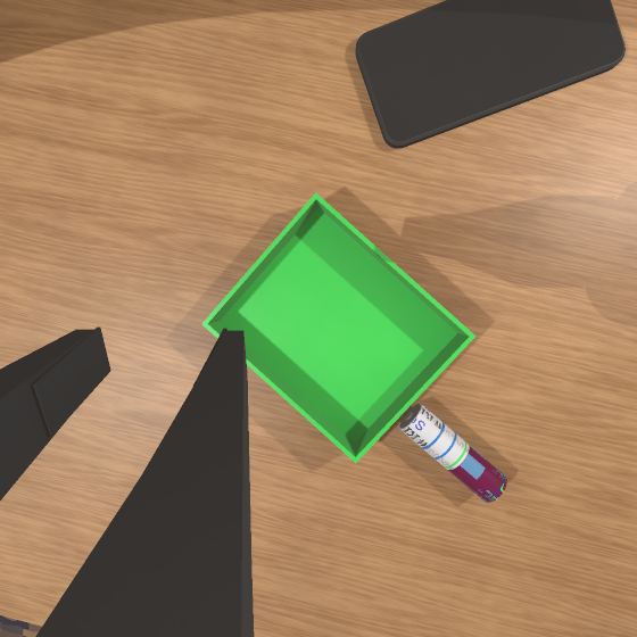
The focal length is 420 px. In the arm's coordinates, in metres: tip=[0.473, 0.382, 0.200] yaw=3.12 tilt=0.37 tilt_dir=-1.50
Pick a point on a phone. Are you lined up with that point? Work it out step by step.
Phone: at (480, 60)
Spot straight below the gripper: (267, 318)
Offset right in the image: about 0.131 m
Offset up in the image: about 0.157 m
Image right, in the arm's axes = (cos(yaw), sin(yaw)) = (cos(3.12), sin(3.12)) = (-1.000, 0.022)
Image up, in the arm's axes = (-sin(yaw), cos(yaw)) = (-0.022, -1.000)
Move = offset right * image right + offset up * image up = 0.131 * (-1.000, 0.022) + 0.157 * (-0.022, -1.000) = (-0.134, -0.154) m
New position = tip + move = (0.473, 0.382) + (-0.134, -0.154) = (0.339, 0.228) m
Length of the move = sqrt((-0.134)^2 + (-0.154)^2) = 0.204 m
Lined up (within 0.02 m)? 0.204 >= 0.02, so no
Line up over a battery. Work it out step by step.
Battery: at (453, 453)
Spot straight below the gripper: (267, 318)
Offset right in the image: about 0.117 m
Offset up in the image: about -0.079 m
Image right, in the arm's axes = (cos(yaw), sin(yaw)) = (cos(3.12), sin(3.12)) = (-1.000, 0.022)
Image up, in the arm's axes = (-sin(yaw), cos(yaw)) = (-0.022, -1.000)
Move = offset right * image right + offset up * image up = 0.117 * (-1.000, 0.022) + (-0.079) * (-0.022, -1.000) = (-0.115, 0.082) m
New position = tip + move = (0.473, 0.382) + (-0.115, 0.082) = (0.358, 0.464) m
Length of the move = sqrt((-0.115)^2 + 0.082^2) = 0.141 m
Lined up before moving (within 0.02 m)? 0.141 >= 0.02, so no
